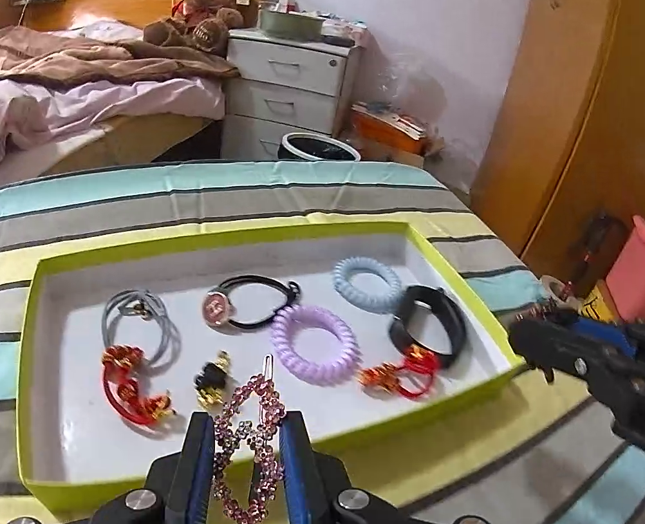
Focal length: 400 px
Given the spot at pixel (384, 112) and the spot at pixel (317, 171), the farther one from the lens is the spot at pixel (384, 112).
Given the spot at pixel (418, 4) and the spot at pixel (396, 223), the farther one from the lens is the spot at pixel (418, 4).
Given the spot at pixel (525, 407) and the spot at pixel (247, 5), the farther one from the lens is the spot at pixel (247, 5).
